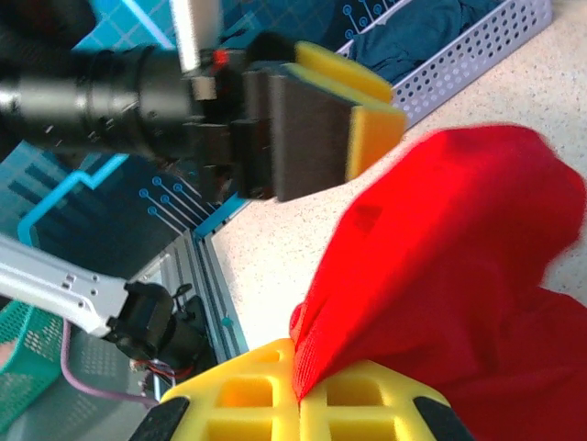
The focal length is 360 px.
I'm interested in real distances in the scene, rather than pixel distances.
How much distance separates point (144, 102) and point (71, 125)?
0.041 m

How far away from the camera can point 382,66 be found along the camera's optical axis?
63.0 cm

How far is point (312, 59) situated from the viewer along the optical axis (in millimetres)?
199

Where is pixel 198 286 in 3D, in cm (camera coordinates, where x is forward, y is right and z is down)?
(64.0, -17.2, 11.0)

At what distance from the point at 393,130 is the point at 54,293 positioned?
415mm

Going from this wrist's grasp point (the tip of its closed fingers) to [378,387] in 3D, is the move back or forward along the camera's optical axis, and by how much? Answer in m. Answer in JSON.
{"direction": "back", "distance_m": 0.025}

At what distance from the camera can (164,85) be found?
170 millimetres

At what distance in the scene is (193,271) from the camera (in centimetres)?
67.6

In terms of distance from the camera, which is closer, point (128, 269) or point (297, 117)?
point (297, 117)

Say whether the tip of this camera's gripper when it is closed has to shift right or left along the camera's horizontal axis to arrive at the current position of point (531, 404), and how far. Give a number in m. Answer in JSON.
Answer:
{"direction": "right", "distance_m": 0.169}

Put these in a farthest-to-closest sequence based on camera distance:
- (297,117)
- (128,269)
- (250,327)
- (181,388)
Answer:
(128,269) → (250,327) → (297,117) → (181,388)

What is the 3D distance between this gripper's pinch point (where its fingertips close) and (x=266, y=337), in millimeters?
409

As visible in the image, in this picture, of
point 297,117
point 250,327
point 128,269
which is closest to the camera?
point 297,117

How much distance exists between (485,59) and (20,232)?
0.857 metres

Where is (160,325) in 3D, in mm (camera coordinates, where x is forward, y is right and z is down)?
(458, -172, 130)

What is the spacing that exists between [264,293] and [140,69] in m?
0.406

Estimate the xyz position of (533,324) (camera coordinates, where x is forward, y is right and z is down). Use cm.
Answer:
(28.8, 19.3, 8.1)

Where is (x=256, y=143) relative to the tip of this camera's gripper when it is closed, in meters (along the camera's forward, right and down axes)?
(0.068, -0.019, -0.071)

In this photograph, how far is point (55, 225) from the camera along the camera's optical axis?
688 millimetres

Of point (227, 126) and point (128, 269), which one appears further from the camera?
point (128, 269)

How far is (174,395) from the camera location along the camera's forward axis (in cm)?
6.4

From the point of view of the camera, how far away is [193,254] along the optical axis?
71.5 cm

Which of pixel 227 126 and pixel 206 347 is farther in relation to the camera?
pixel 206 347

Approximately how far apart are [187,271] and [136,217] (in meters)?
0.167

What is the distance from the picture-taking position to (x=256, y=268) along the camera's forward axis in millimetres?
581

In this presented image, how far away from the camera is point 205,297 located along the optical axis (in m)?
0.610
